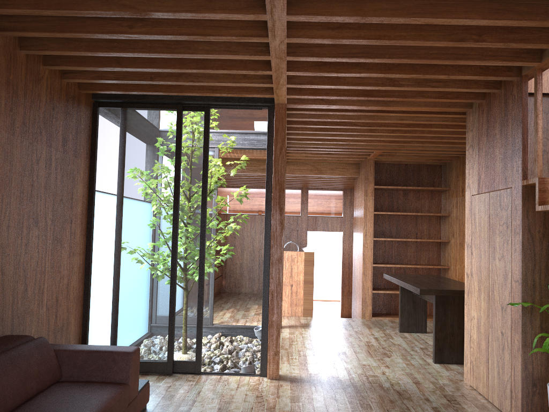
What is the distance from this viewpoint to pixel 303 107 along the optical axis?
162 inches

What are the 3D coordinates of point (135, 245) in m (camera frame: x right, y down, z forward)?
(-1.24, 0.31, 4.01)

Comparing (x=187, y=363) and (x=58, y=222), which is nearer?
(x=58, y=222)

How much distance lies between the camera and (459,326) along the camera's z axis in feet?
14.9

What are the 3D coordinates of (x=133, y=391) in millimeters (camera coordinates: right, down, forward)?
(-894, 1098, 2852)

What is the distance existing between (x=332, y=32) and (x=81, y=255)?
2685 mm

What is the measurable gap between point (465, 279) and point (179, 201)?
2.53 meters

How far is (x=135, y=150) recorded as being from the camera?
160 inches

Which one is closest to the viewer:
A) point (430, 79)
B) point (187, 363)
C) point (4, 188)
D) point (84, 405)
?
point (84, 405)

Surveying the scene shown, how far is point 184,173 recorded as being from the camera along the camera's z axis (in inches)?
161

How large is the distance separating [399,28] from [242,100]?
1.70 m

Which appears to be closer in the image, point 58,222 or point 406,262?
point 58,222

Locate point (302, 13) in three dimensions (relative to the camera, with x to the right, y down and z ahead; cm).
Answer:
(10, -98, 238)

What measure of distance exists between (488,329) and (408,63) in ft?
6.69

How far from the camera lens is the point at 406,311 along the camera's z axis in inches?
233

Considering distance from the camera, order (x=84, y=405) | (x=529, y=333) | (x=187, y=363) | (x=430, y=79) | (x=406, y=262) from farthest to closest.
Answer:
(x=406, y=262)
(x=187, y=363)
(x=430, y=79)
(x=529, y=333)
(x=84, y=405)

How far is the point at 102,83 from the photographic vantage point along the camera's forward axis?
3.79 metres

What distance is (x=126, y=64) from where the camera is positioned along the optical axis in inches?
127

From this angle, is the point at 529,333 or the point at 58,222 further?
the point at 58,222

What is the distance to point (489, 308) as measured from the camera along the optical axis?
3555mm

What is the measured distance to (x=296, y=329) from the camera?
234 inches

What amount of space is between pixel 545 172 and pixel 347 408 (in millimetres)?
2616

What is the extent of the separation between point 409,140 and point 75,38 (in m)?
3.68
